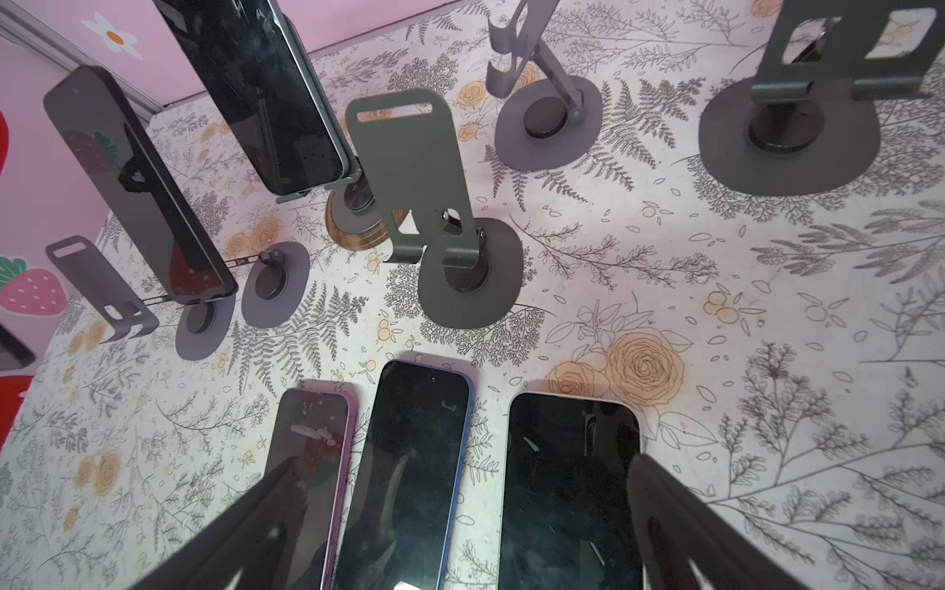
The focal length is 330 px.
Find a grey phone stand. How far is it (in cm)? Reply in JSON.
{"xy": [408, 148], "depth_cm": 16.0}
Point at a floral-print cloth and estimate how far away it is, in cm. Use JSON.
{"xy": [753, 316], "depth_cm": 17.6}
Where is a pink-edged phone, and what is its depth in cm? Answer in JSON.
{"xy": [313, 428], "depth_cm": 24.3}
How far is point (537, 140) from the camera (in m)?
0.260
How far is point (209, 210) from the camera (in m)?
0.406
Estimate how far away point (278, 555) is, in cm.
8.2
